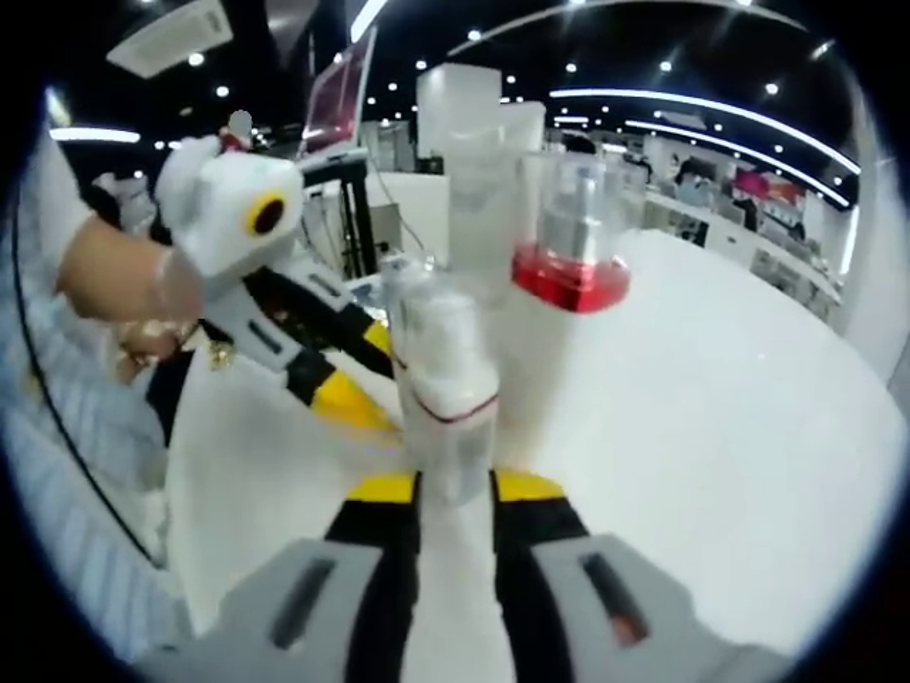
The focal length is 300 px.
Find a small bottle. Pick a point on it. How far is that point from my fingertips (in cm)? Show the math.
Where the fingertips would meet: at (481, 461), depth ≈ 12.8 cm
Small bottle: at (452, 373), depth ≈ 9.9 cm
Ahead = object depth - fingertip depth = 9.9 - 12.8 = -2.9 cm
Right of the fingertips ≈ -1.3 cm
Down from the fingertips ≈ -4.4 cm
Straight-line distance = sqrt(ahead^2 + right^2 + down^2) = sqrt((-2.9)^2 + (-1.3)^2 + (-4.4)^2) = 5.4 cm
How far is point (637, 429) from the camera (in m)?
0.183
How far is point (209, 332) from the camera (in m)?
0.123
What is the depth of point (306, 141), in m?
0.546
